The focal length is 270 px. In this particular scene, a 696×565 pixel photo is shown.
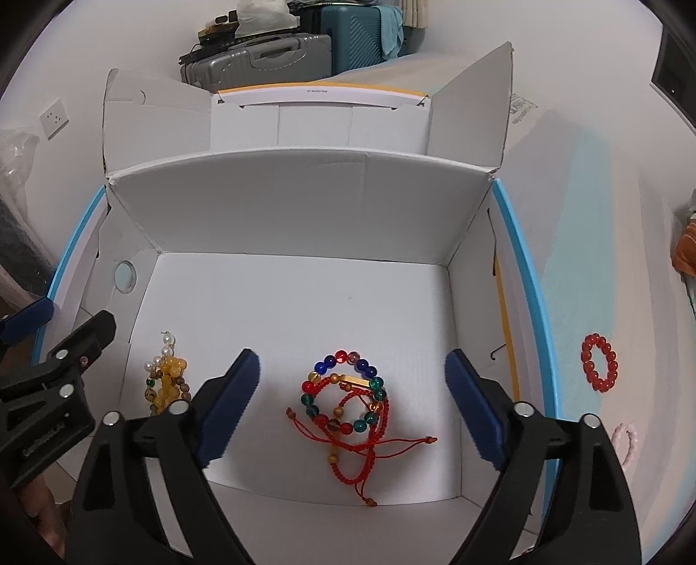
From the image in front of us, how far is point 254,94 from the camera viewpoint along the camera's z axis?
1.027 feet

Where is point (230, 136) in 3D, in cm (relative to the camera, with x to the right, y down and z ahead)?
(-19.6, -23.1, 34.2)

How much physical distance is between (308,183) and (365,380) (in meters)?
0.155

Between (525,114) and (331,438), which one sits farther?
(525,114)

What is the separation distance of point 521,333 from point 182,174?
0.258 m

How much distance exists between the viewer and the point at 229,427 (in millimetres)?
76

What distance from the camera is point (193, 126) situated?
0.940 feet

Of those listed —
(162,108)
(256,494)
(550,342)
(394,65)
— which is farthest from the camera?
(394,65)

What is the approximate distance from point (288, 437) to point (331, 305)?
12.0 cm

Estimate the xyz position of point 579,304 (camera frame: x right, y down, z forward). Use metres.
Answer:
(0.291, 0.027, 0.257)

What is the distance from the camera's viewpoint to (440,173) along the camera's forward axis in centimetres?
16.9

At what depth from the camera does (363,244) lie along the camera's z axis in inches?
9.52

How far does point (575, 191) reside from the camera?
0.414m

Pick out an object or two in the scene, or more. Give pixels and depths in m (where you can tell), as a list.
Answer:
- open white box (296, 196): 0.194 m
- multicolour bracelet (344, 391)
- pale table (615, 217)
- red bracelet (600, 363)
- pink bracelet (624, 443)

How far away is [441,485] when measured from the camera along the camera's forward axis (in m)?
0.162

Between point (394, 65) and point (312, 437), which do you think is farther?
point (394, 65)

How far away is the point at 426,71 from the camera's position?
67.0 cm

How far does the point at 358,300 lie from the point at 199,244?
6.93 inches
